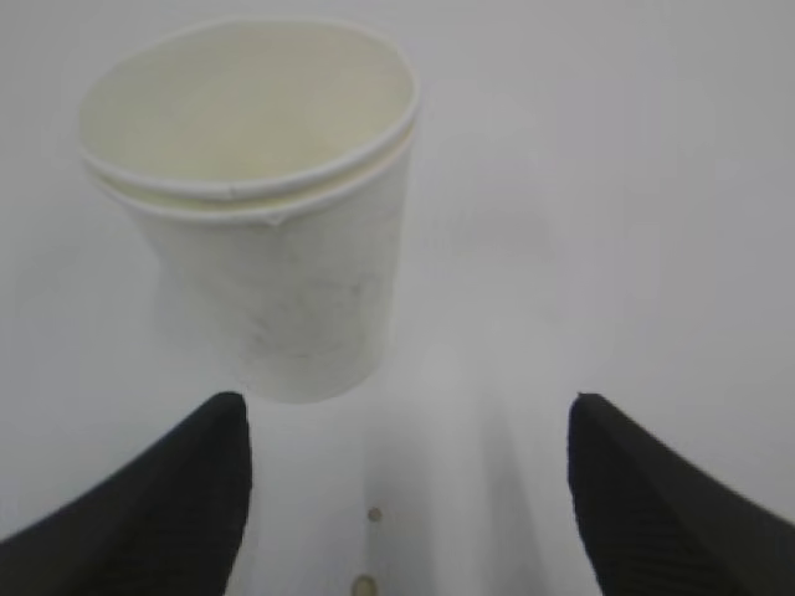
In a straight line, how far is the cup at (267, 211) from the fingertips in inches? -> about 2.1 in
